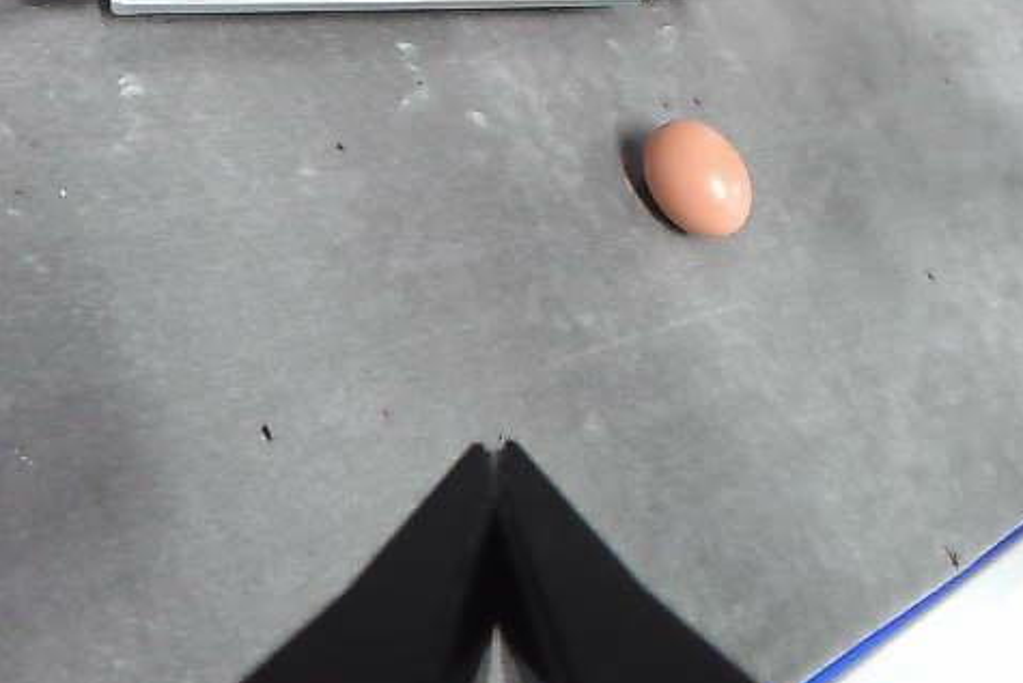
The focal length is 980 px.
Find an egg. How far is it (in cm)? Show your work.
Position in the image: (696, 173)
Edge pixels: (654, 133), (744, 223)
Apparent size = √((744 - 654)² + (223 - 133)²) = 127 px
Actual size ≈ 6.0 cm
Distance = focal length × actual size / apparent size = 980 × 6.0 / 127 = 46.3 cm
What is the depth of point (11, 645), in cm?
25.9
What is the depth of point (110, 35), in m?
0.36
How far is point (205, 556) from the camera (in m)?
0.29
